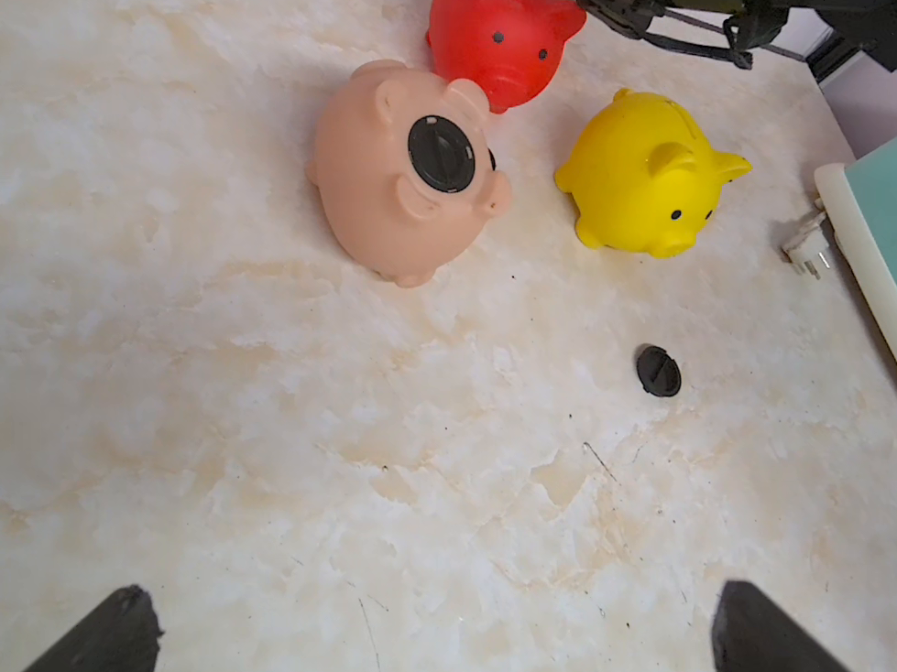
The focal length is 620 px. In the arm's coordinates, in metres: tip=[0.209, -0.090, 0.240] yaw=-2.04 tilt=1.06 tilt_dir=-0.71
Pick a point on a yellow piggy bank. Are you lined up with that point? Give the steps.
Yellow piggy bank: pixel (644, 173)
Where the gripper would land if it went straight down: (228, 657)
Gap right in the image ≈ 0.228 m
Gap up in the image ≈ 0.275 m
Image right, in the arm's axes = (cos(yaw), sin(yaw)) = (cos(-2.04), sin(-2.04)) = (-0.452, -0.892)
Image up, in the arm's axes = (-sin(yaw), cos(yaw)) = (0.892, -0.452)
Move = gap right * image right + gap up * image up = 0.228 * (-0.452, -0.892) + 0.275 * (0.892, -0.452) = (0.142, -0.328) m
Target = tip + move = (0.209, -0.090) + (0.142, -0.328) = (0.351, -0.418) m
Length of the move = sqrt(0.142^2 + (-0.328)^2) = 0.357 m
Lined up (within 0.02 m)? 0.357 >= 0.02, so no
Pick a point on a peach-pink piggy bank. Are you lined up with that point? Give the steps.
Peach-pink piggy bank: pixel (412, 189)
Where the gripper would land if it went straight down: (228, 657)
Gap right in the image ≈ 0.049 m
Gap up in the image ≈ 0.195 m
Image right, in the arm's axes = (cos(yaw), sin(yaw)) = (cos(-2.04), sin(-2.04)) = (-0.452, -0.892)
Image up, in the arm's axes = (-sin(yaw), cos(yaw)) = (0.892, -0.452)
Move = gap right * image right + gap up * image up = 0.049 * (-0.452, -0.892) + 0.195 * (0.892, -0.452) = (0.152, -0.132) m
Target = tip + move = (0.209, -0.090) + (0.152, -0.132) = (0.361, -0.222) m
Length of the move = sqrt(0.152^2 + (-0.132)^2) = 0.201 m
Lined up (within 0.02 m)? 0.201 >= 0.02, so no
